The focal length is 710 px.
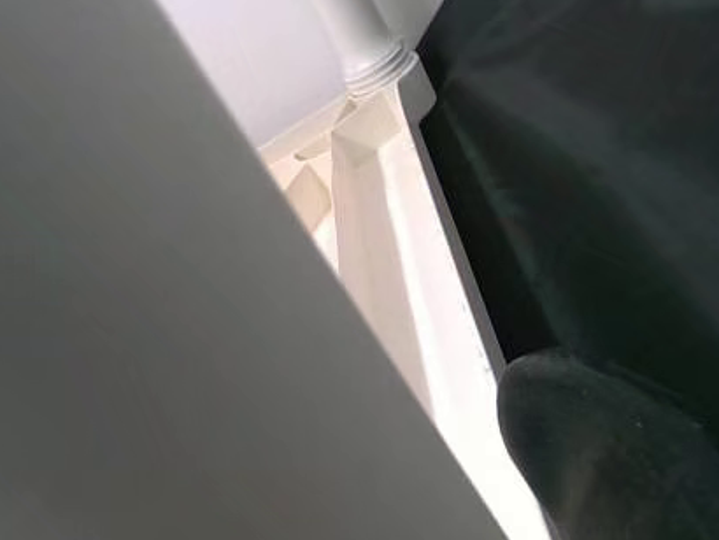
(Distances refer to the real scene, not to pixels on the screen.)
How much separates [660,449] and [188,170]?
1.96 inches

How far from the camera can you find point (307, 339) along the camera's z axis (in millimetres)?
60

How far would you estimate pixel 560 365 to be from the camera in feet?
0.30

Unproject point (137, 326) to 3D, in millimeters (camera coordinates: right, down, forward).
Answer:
(-17, 4, 54)

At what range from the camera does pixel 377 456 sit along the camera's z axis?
0.06m

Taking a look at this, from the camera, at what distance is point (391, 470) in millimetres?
62

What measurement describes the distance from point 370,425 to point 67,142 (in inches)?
1.34

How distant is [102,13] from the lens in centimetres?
5.8

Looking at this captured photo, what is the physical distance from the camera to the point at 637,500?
2.78 inches

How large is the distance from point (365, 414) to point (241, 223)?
0.064 feet

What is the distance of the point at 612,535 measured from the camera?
75 mm

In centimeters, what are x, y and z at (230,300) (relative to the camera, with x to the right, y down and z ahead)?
(-1.1, 0.3, 5.7)

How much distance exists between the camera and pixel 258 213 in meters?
0.06

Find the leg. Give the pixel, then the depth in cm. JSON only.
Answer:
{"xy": [44, 348], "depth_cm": 5.2}

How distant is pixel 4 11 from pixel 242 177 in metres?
0.02
